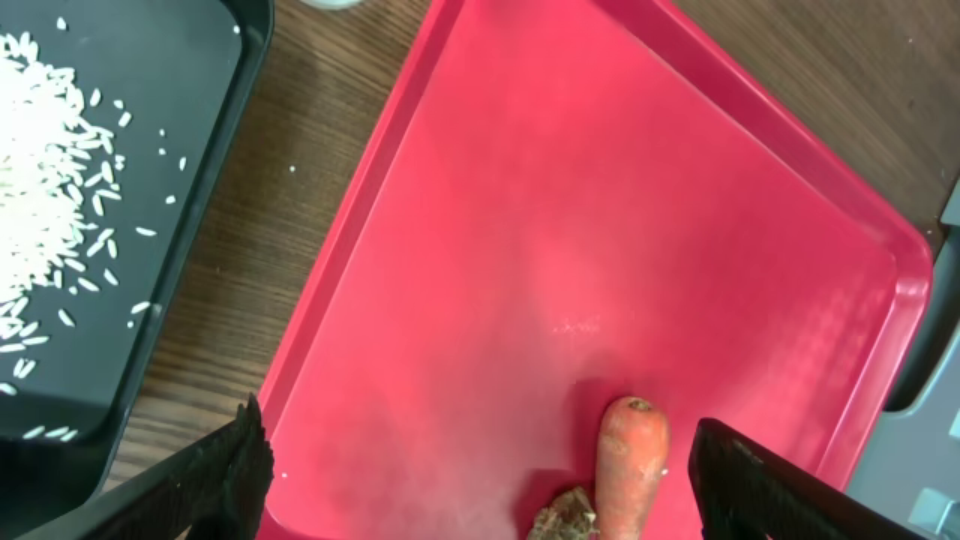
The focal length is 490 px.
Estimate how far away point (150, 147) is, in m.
0.165
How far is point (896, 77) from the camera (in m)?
0.315
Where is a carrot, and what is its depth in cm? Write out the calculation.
Pixel: (635, 429)
Opposite edges: (598, 467), (662, 470)
Span in the image = √((662 − 598)² + (470 − 467)²) = 64 px
Physical span ≈ 3.2 cm
Distance = focal length × physical span / span in the image = 490 × 3.2 / 64 = 24.5 cm
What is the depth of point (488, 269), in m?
0.223
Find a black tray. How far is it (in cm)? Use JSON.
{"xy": [128, 36], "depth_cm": 15.7}
